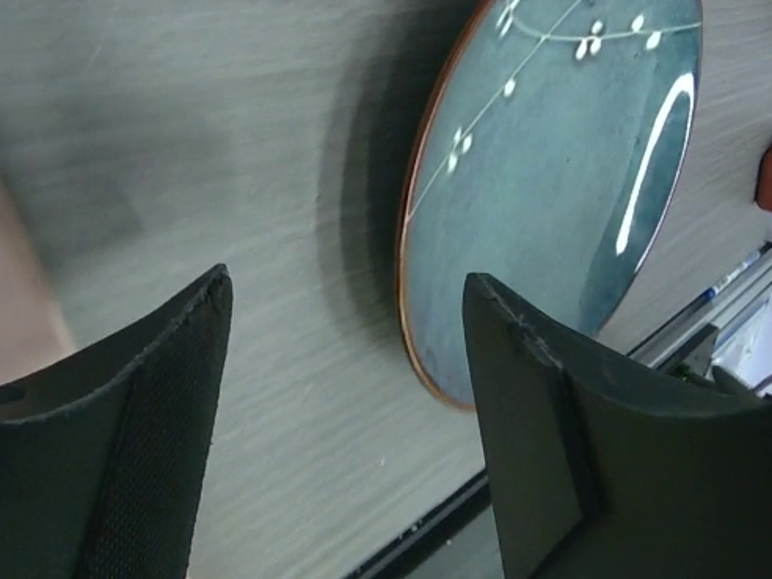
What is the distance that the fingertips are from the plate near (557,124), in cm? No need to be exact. 16 cm
